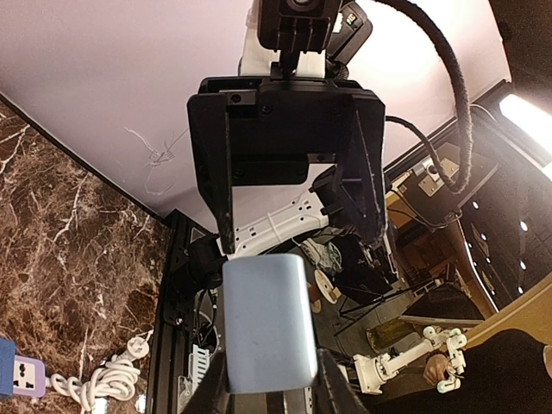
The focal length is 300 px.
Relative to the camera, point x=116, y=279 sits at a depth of 47 cm.
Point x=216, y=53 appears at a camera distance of 51 cm.
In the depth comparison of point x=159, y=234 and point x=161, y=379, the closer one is point x=161, y=379.
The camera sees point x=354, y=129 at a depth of 15 cm.
